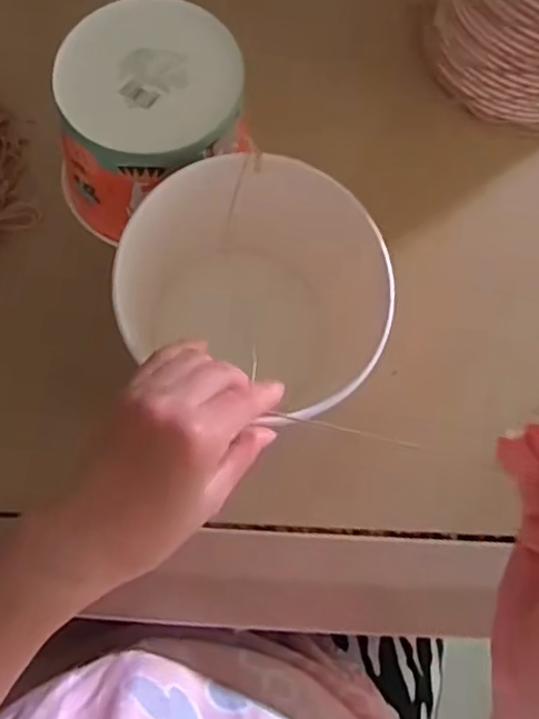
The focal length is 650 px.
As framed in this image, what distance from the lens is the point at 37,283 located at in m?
0.508

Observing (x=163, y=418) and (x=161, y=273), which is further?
(x=161, y=273)

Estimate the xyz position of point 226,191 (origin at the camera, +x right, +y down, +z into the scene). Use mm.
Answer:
(-28, -107, 398)

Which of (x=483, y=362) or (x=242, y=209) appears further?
(x=483, y=362)

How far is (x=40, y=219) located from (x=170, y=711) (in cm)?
35.4

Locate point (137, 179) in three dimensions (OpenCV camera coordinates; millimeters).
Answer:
(-90, -123, 416)

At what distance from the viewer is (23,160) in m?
0.507

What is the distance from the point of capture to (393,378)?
0.513m

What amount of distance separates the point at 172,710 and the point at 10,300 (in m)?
0.300

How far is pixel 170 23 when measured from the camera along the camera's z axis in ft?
1.362

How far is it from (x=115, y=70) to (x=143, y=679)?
1.294 ft

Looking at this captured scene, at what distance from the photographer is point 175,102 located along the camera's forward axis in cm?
41.3

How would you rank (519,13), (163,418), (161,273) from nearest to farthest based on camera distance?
(163,418), (161,273), (519,13)

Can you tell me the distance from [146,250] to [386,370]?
0.215 metres

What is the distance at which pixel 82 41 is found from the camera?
15.75 inches

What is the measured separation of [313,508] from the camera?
1.639 ft

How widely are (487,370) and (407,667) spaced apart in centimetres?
30.3

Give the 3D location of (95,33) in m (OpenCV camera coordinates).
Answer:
(-0.120, -0.226, 0.403)

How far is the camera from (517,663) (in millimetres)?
319

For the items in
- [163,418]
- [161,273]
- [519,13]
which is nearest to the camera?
[163,418]

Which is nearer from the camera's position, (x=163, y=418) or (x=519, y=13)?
(x=163, y=418)

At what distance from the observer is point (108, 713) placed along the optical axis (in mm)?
404

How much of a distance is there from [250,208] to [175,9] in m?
0.156
